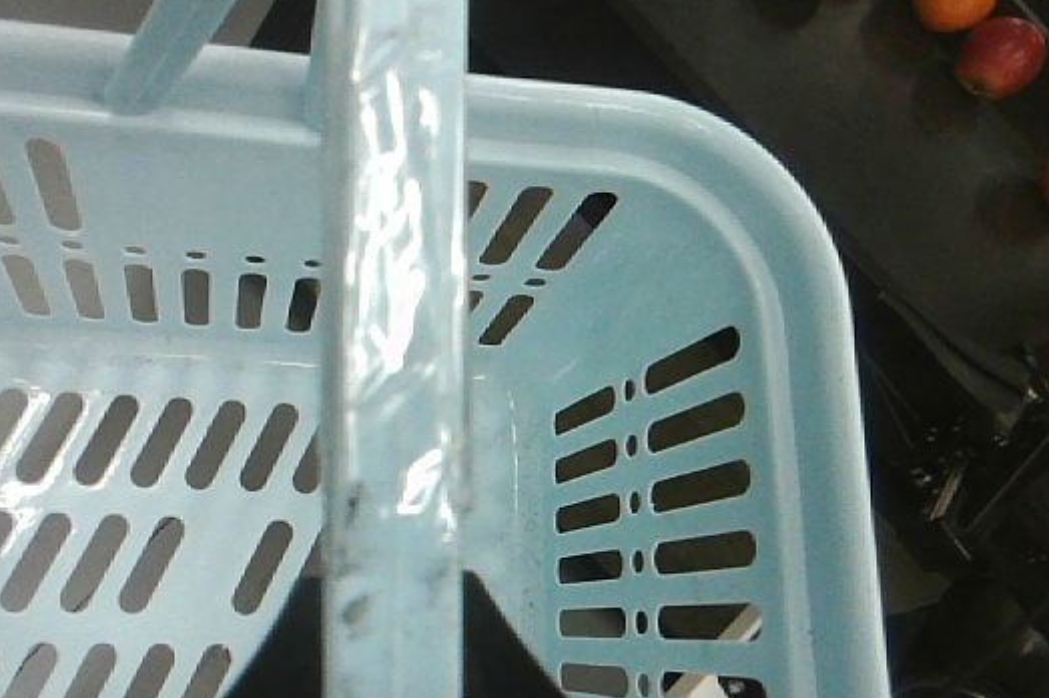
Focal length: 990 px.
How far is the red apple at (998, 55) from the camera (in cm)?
114.2
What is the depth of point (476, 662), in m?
0.090
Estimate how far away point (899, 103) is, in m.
1.135
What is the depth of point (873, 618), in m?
0.204
